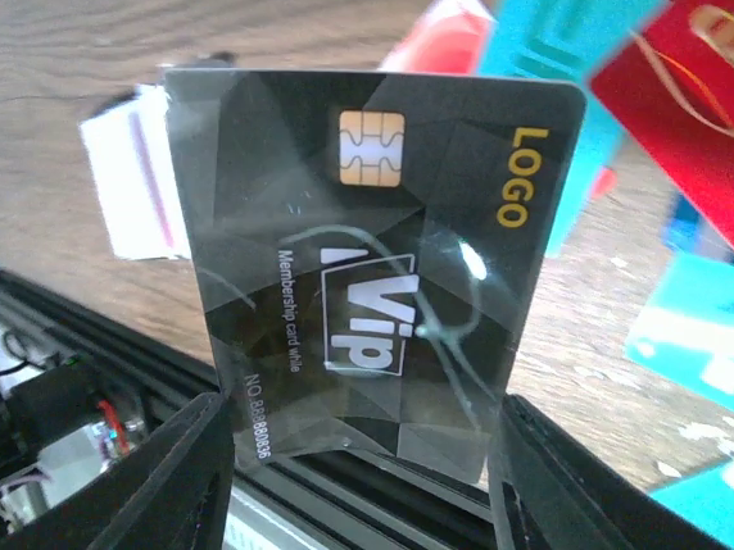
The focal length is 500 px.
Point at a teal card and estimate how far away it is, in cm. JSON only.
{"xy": [565, 18], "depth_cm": 15.4}
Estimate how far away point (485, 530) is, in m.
0.245
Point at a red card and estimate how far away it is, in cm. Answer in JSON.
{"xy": [707, 40], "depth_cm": 13.4}
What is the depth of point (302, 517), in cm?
33.2
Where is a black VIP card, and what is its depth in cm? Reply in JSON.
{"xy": [371, 210], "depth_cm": 7.3}
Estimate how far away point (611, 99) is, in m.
0.152
